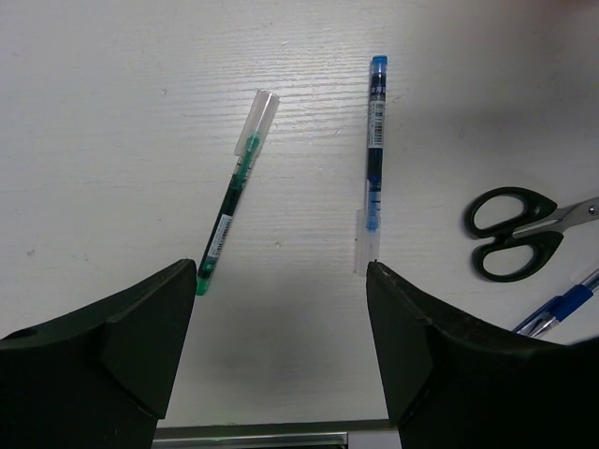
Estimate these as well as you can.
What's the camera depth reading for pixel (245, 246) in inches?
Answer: 9.9 inches
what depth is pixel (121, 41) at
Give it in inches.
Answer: 9.3 inches
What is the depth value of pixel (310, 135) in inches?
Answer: 9.5 inches
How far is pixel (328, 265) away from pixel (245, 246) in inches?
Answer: 2.3 inches
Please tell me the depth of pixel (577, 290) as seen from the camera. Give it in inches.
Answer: 9.9 inches
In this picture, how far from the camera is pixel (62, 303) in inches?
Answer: 10.1 inches
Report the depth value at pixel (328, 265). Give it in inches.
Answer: 9.9 inches
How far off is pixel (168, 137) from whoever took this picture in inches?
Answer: 9.5 inches
